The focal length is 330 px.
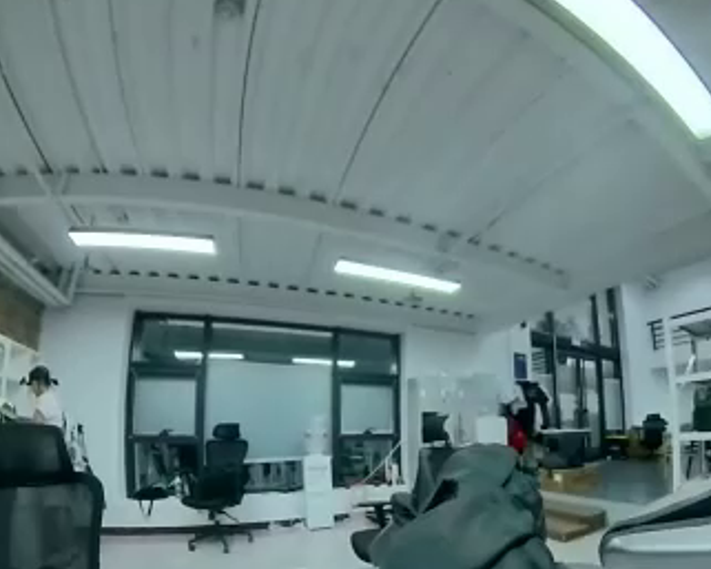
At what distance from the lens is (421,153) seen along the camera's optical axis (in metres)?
2.372

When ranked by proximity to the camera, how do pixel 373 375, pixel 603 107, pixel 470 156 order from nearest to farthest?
pixel 603 107, pixel 470 156, pixel 373 375

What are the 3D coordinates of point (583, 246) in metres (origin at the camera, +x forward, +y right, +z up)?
(2.976, 2.223, 0.525)

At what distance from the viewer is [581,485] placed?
118.87 inches

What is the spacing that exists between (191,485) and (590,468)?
498.2cm

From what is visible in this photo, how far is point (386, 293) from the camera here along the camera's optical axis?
464.8 centimetres

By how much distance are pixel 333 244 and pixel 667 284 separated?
7732mm

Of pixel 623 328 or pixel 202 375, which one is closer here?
pixel 202 375

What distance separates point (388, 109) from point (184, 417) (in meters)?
3.835

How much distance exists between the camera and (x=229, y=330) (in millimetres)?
4511

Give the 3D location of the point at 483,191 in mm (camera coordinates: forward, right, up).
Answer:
(2604, 953, 776)

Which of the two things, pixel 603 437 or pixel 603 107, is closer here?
pixel 603 107

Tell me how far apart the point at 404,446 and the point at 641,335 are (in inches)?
252.10

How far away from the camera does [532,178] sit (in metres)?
2.349

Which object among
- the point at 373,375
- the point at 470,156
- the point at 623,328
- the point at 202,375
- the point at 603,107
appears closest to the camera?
the point at 603,107

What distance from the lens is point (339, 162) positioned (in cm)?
256.1

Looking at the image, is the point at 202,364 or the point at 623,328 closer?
the point at 202,364

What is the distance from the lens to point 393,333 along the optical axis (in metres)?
5.089

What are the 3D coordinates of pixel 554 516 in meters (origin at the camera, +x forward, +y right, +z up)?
(2.516, 2.015, -2.420)

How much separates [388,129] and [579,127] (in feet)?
3.870

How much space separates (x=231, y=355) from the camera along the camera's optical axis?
14.407 ft

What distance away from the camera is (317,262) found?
12.984 feet

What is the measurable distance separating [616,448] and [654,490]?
347.3 cm
